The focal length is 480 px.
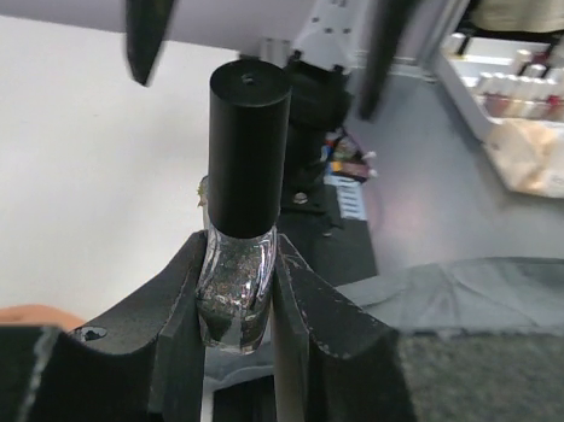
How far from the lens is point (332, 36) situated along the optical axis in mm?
475

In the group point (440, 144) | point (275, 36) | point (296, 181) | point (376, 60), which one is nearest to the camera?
point (376, 60)

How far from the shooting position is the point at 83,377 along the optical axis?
1.73 inches

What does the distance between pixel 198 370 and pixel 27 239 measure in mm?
410

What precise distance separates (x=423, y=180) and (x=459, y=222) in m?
0.075

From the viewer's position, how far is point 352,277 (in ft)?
1.658

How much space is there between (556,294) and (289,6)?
0.580m

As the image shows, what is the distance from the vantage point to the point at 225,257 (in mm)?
109

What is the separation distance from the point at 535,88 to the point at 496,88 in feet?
0.201

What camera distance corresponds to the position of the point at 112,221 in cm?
49.4

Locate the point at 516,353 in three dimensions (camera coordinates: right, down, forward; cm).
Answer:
(1.7, 1.0, 3.5)

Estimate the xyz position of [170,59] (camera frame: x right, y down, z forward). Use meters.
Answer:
(-0.173, -0.236, 0.717)

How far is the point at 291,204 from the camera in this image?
1.808 feet

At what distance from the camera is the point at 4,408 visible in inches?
1.21

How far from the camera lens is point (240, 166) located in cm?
8.9

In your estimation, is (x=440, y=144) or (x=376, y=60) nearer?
(x=376, y=60)

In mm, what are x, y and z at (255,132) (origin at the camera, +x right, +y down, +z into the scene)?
(-5, -14, 84)

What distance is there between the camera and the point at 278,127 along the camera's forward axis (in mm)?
86

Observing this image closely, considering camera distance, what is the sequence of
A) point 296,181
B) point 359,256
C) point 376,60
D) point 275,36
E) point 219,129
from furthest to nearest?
point 275,36, point 296,181, point 359,256, point 376,60, point 219,129

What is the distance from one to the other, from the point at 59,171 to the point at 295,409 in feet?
1.681

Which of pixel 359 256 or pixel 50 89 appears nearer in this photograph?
pixel 359 256

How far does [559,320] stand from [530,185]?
0.239 meters
